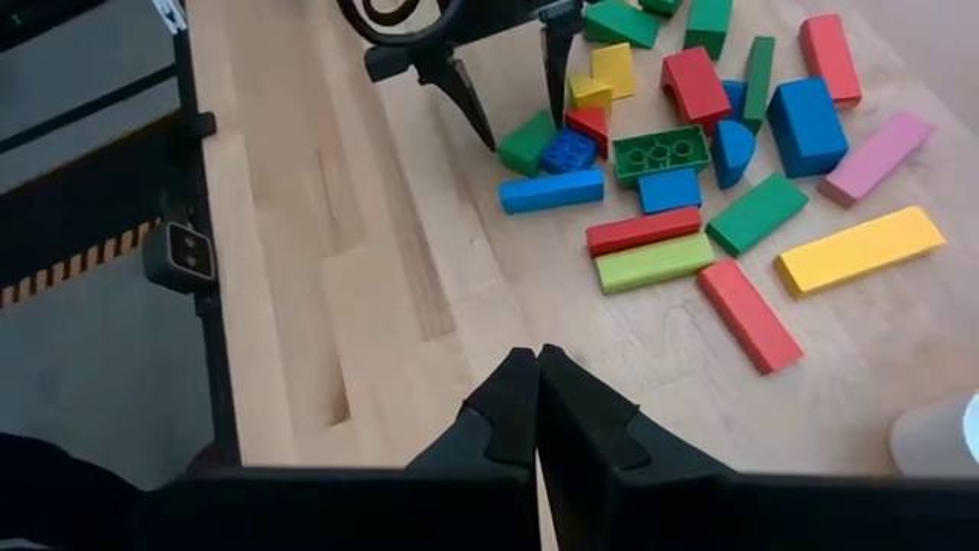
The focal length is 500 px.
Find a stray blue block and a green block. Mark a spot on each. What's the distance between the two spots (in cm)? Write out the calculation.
Stray blue block: pixel (803, 117), depth: about 33.0 cm
Green block: pixel (773, 201), depth: about 33.1 cm
Gap in the image plane: about 6.1 cm
Depth gap = 33.1 - 33.0 = 0.1 cm
Total distance = sqrt(gap in the image plane^2 + depth gap^2) = sqrt(6.1^2 + 0.1^2) = 6.1 cm
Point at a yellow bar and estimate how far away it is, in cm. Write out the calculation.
Position in the image: (898, 236)
Edges: (851, 228), (866, 273)
Size in pixels = sqrt((866 - 851)^2 + (273 - 228)^2) = 47 px
Physical size: about 3.0 cm
Distance from the camera = focal length * physical size / size in pixels = 500 * 3.0 / 47 = 31.9 cm
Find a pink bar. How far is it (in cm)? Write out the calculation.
Position in the image: (906, 130)
Edges: (830, 199), (919, 118)
Size in pixels = sqrt((919 - 830)^2 + (199 - 118)^2) = 120 px
Physical size: about 8.0 cm
Distance from the camera = focal length * physical size / size in pixels = 500 * 8.0 / 120 = 33.3 cm
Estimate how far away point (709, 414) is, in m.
0.308
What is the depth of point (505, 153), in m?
0.386
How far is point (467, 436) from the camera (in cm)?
6.5
